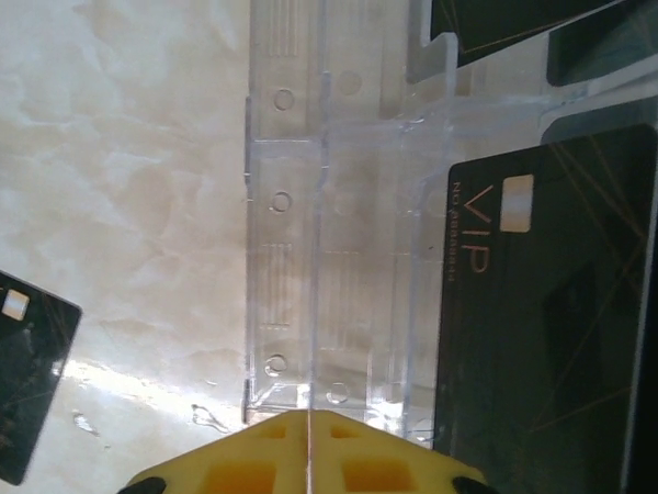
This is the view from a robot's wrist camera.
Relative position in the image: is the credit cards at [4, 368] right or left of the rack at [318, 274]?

Left.

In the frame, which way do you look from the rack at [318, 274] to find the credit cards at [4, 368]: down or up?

Down.

